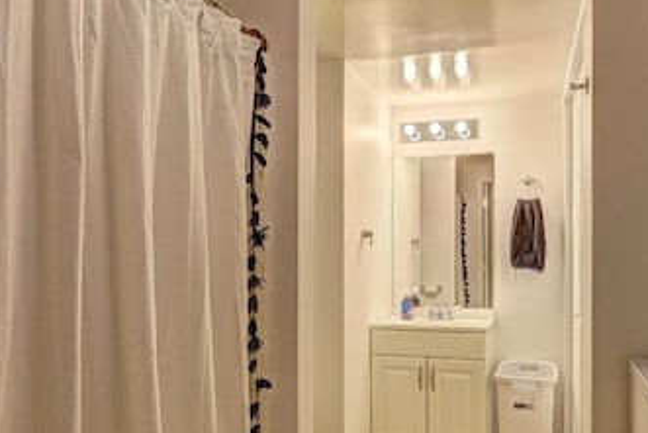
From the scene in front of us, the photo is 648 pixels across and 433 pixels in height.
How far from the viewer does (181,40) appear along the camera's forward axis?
1.40m

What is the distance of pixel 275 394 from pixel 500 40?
1866 millimetres

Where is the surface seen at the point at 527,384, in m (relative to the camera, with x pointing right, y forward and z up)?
(1.13, 2.74, -0.94)

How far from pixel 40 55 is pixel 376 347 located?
240 cm

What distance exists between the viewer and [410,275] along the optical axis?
141 inches

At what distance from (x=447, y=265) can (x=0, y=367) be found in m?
3.00

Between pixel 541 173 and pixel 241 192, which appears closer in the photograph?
pixel 241 192

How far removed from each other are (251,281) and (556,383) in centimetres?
220

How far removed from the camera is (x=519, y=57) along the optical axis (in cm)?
266

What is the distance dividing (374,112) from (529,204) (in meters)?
1.14

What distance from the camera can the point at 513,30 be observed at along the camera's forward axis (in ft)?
7.65

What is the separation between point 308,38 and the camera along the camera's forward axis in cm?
189

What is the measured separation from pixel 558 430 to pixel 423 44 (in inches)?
94.0

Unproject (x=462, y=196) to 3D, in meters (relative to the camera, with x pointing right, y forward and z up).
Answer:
(0.95, 3.50, 0.12)

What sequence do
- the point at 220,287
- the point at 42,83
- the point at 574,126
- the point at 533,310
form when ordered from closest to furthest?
1. the point at 42,83
2. the point at 220,287
3. the point at 574,126
4. the point at 533,310

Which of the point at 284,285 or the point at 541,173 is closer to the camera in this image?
the point at 284,285

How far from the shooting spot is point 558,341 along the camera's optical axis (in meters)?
3.14

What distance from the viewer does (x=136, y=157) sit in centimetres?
117

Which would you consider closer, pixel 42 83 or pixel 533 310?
pixel 42 83

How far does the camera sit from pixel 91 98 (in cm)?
112

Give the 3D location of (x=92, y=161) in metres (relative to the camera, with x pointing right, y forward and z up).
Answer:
(-0.47, 1.13, 0.11)

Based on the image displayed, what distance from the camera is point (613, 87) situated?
1624 millimetres

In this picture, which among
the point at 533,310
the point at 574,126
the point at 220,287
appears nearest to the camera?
the point at 220,287
